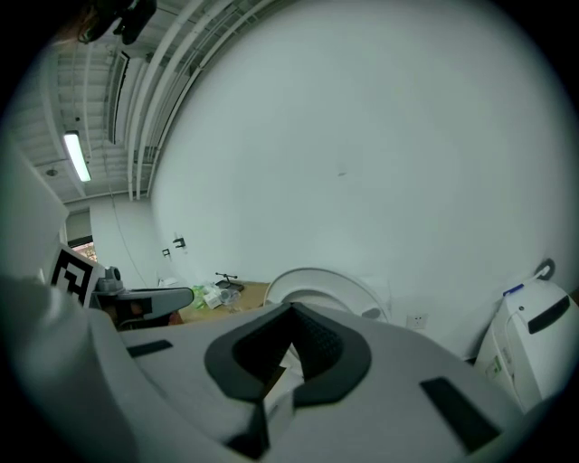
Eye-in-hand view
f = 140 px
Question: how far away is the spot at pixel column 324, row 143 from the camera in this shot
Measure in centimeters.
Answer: The spot at pixel column 324, row 143 sits about 43 cm away.

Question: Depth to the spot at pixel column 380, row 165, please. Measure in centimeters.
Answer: Maybe 36 cm.

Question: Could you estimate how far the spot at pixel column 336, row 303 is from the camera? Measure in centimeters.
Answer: Somewhere near 28 cm.

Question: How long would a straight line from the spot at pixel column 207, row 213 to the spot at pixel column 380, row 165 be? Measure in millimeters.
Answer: Approximately 1028 mm.

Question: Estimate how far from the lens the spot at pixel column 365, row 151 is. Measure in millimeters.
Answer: 369 mm or so.

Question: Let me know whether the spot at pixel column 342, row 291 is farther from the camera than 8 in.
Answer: yes

